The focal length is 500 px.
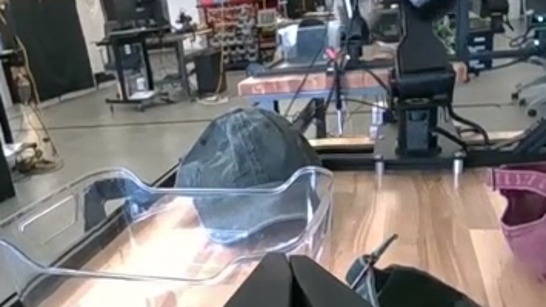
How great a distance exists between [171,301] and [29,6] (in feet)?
15.55

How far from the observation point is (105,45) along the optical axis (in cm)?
483.9

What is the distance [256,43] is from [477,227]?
4430 mm

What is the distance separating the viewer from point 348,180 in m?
0.76

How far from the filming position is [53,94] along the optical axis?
4.71 meters

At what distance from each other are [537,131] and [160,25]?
181.85 inches

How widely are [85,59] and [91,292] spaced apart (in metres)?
5.01

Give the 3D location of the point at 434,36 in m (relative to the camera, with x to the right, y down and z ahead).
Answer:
(0.215, -0.156, 0.691)

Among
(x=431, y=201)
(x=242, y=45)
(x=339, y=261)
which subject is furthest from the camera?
(x=242, y=45)

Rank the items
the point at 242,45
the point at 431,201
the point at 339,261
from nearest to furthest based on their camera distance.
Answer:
the point at 339,261 < the point at 431,201 < the point at 242,45

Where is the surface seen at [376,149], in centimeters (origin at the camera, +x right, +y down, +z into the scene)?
(16.6, -0.5, 81.9)

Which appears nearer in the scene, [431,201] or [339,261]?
[339,261]

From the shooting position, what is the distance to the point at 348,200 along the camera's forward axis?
2.244 ft

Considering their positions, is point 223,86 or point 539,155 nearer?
point 539,155

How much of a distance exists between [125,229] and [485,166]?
0.53 m

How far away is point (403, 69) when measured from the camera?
2.318 ft

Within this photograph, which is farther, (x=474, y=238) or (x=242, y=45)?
(x=242, y=45)

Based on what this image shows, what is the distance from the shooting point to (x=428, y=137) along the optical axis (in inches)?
29.63

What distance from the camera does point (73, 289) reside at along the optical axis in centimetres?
44.0

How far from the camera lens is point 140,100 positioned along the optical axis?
491.0 cm

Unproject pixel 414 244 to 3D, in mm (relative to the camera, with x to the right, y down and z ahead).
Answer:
(151, 99, 536)

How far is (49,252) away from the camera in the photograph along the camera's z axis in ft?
1.60

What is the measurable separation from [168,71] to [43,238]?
4775mm
